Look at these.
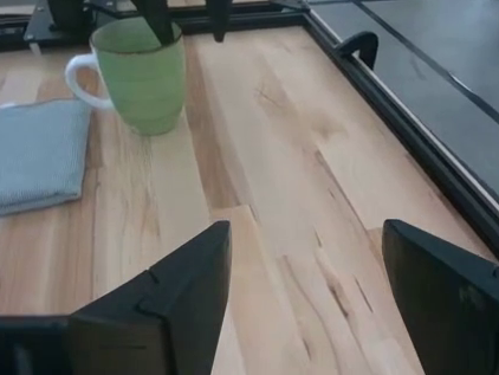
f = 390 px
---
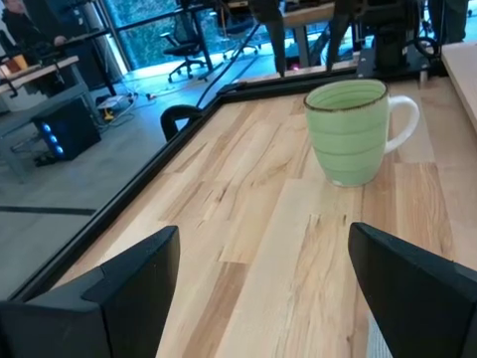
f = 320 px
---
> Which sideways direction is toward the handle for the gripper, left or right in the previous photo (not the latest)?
left
